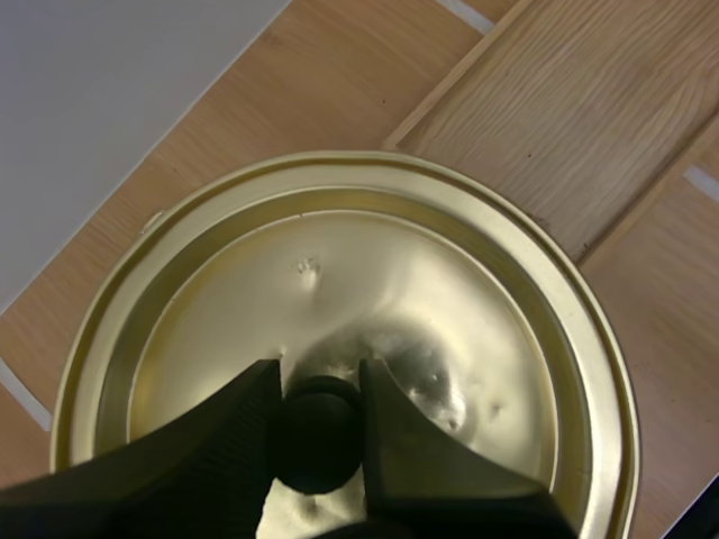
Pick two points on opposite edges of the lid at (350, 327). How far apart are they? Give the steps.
True size ≈ 16.2 cm
Endpoints: (97, 295), (622, 362)
Size in pixels = √((622 − 97)² + (362 − 295)²) = 529 px
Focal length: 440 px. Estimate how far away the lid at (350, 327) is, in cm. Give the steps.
Depth = focal length × true size / size in pixels = 440 × 16.2 / 529 = 13.5 cm
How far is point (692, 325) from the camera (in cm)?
29.0
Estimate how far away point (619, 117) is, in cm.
30.5
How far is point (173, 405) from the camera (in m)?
0.147
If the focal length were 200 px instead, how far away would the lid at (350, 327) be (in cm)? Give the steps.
Depth = focal length × true size / size in pixels = 200 × 16.2 / 529 = 6.1 cm
